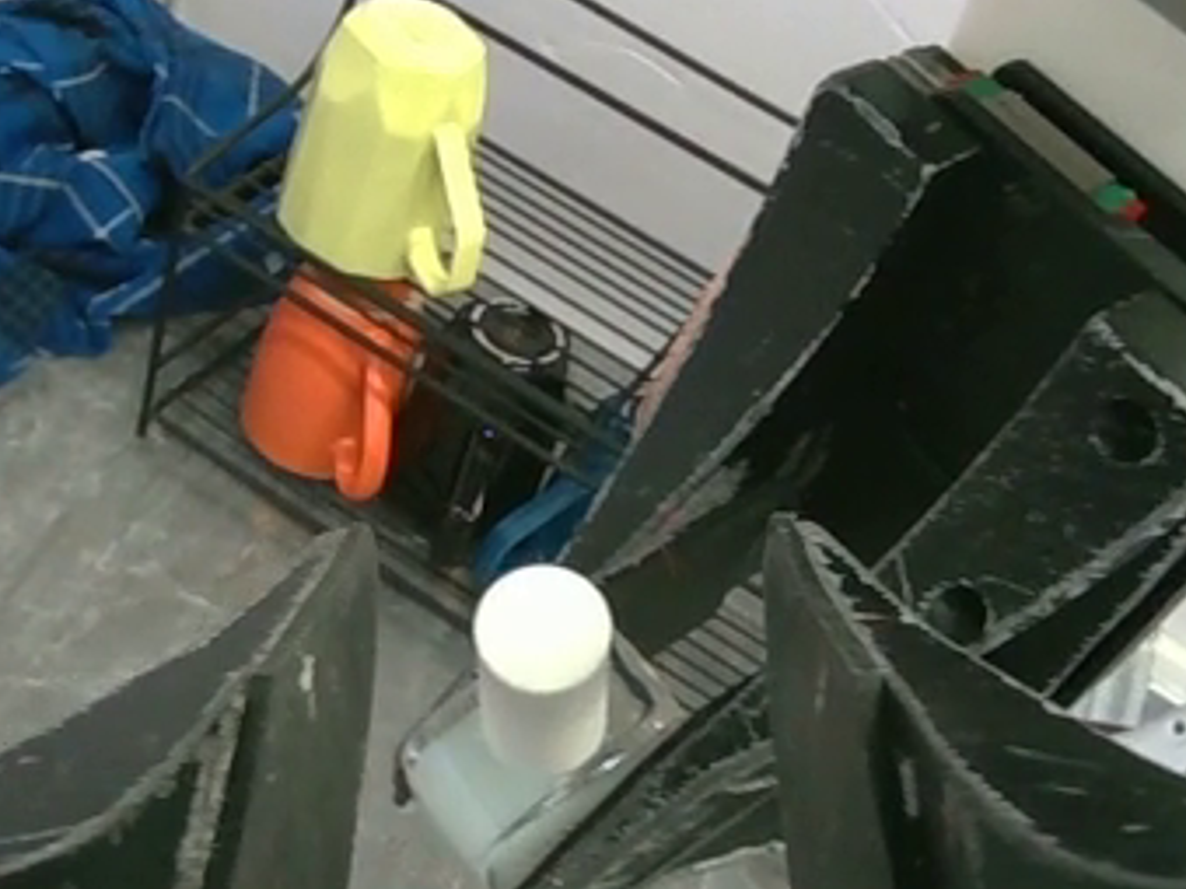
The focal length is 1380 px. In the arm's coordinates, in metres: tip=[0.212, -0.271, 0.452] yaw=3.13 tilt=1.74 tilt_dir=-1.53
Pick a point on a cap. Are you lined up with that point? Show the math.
Cap: at (540, 663)
Where the gripper would land if lowered straight down: (545, 615)
Gap right in the picture ≈ 0.000 m
Gap up in the picture ≈ -0.006 m
Picture right, in the arm's axes = (cos(yaw), sin(yaw)) = (cos(3.13), sin(3.13)) = (-1.000, 0.012)
Picture up, in the arm's axes = (-sin(yaw), cos(yaw)) = (-0.012, -1.000)
Move = gap right · picture right + gap up · picture up = 0.000 · (-1.000, 0.012) + (-0.006) · (-0.012, -1.000) = (0.000, 0.006) m
Goal = tip + move = (0.212, -0.271) + (0.000, 0.006) = (0.212, -0.265) m
Distance to move = √(0.000² + 0.006²) = 0.006 m
Lined up (within 0.02 m)? 0.006 < 0.02, so yes
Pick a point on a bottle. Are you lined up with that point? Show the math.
Bottle: at (498, 768)
Where the gripper would land if lowered straight down: (545, 615)
Gap right in the picture ≈ 0.004 m
Gap up in the picture ≈ 0.003 m
Picture right, in the arm's axes = (cos(yaw), sin(yaw)) = (cos(3.13), sin(3.13)) = (-1.000, 0.012)
Picture up, in the arm's axes = (-sin(yaw), cos(yaw)) = (-0.012, -1.000)
Move = gap right · picture right + gap up · picture up = 0.004 · (-1.000, 0.012) + 0.003 · (-0.012, -1.000) = (-0.004, -0.003) m
Goal = tip + move = (0.212, -0.271) + (-0.004, -0.003) = (0.208, -0.274) m
Distance to move = √((-0.004)² + (-0.003)²) = 0.005 m
Lined up (within 0.02 m)? 0.005 < 0.02, so yes
